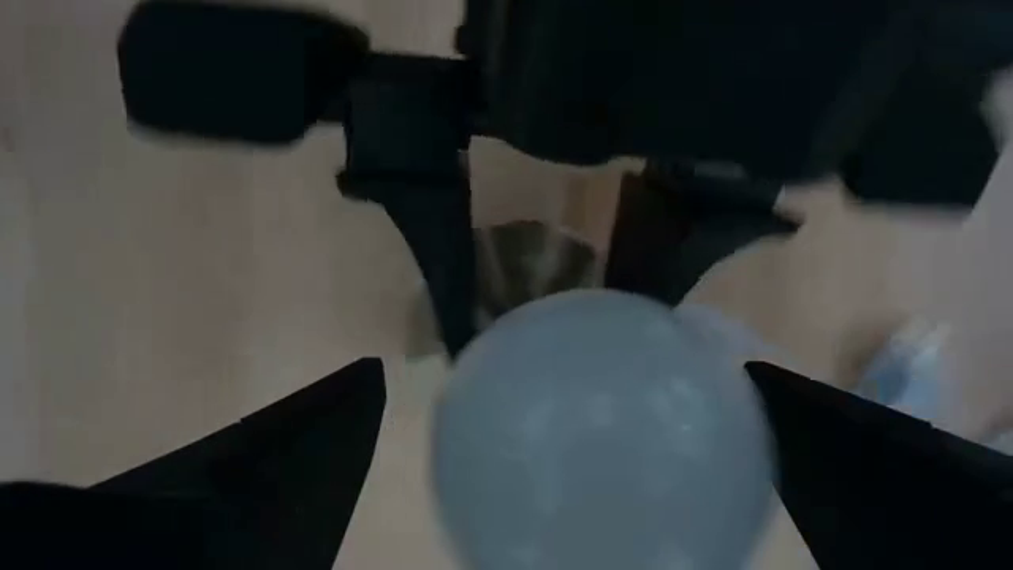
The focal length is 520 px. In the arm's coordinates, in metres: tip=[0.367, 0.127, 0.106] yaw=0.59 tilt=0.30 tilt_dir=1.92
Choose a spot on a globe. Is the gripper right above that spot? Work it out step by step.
Globe: pixel (602, 428)
Where the gripper would land: (561, 375)
Offset right in the image ~ 0.002 m
Offset up in the image ~ -0.001 m
Image right, in the arm's axes = (cos(yaw), sin(yaw)) = (cos(0.59), sin(0.59)) = (0.831, 0.556)
Image up, in the arm's axes = (-sin(yaw), cos(yaw)) = (-0.556, 0.831)
Move = offset right * image right + offset up * image up = 0.002 * (0.831, 0.556) + (-0.001) * (-0.556, 0.831) = (0.002, 0.000) m
New position = tip + move = (0.367, 0.127) + (0.002, 0.000) = (0.369, 0.127) m
Length of the move = sqrt(0.002**2 + 0.000**2) = 0.002 m
Lined up (within 0.02 m)? 0.002 < 0.02, so yes
